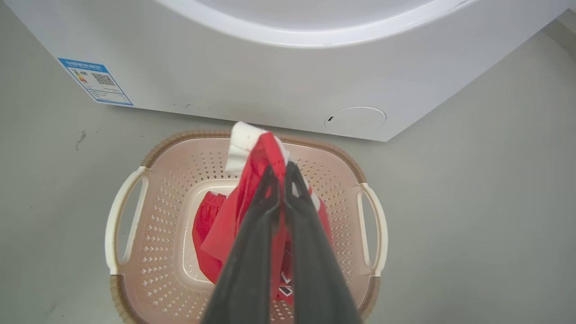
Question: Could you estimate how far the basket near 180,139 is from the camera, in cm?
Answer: 29.0 cm.

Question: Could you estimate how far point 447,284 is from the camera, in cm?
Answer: 43.1 cm.

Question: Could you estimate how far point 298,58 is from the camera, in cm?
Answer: 29.1 cm.

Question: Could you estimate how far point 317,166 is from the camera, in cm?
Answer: 35.6 cm.

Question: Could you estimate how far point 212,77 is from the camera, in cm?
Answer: 33.4 cm.

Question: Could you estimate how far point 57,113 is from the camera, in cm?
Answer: 42.5 cm.

